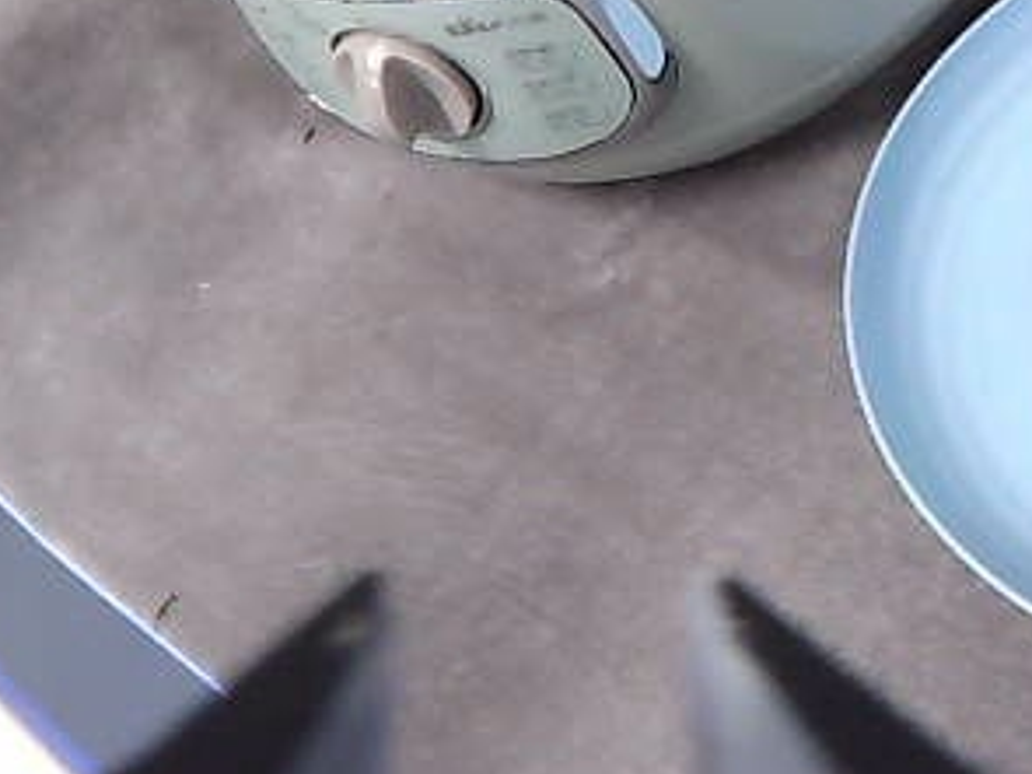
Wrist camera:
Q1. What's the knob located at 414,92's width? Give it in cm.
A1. roughly 3.9 cm

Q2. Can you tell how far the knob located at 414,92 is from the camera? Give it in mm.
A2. roughly 383 mm

